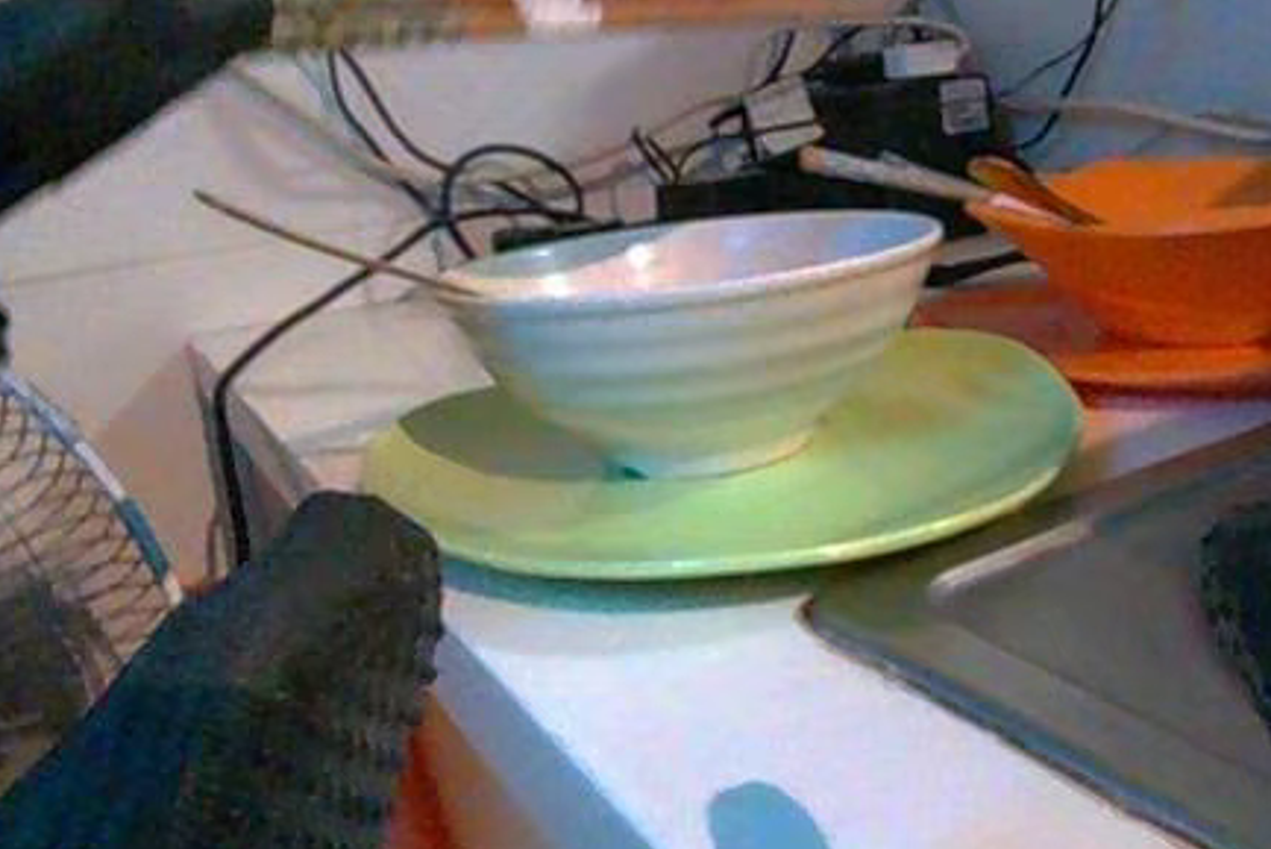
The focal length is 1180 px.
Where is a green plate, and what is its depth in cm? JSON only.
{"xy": [958, 424], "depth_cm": 36.2}
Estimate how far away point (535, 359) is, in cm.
31.8
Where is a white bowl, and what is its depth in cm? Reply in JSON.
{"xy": [691, 348], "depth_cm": 30.5}
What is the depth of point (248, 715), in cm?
6.5
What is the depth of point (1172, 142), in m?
0.692
